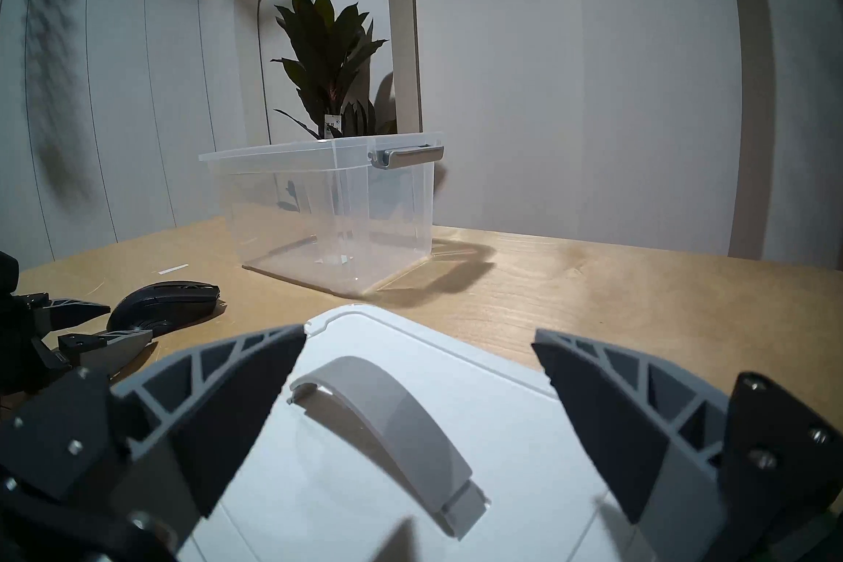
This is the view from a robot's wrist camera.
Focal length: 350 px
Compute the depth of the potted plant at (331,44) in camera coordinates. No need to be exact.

~1.40 meters

